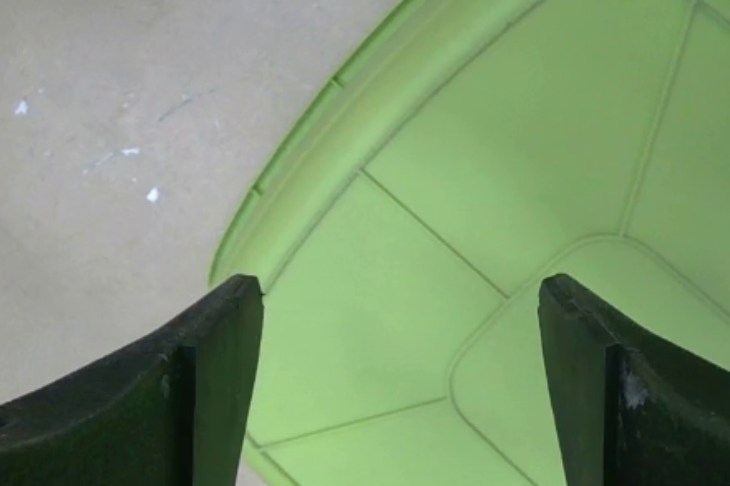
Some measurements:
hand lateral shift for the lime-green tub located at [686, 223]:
right by 8.7 cm
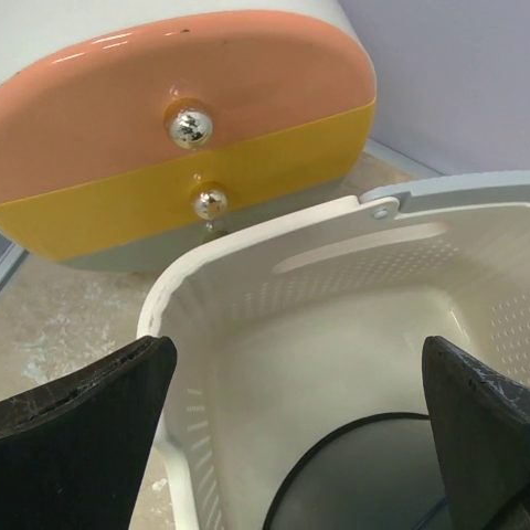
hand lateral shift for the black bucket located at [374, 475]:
right by 5.1 cm
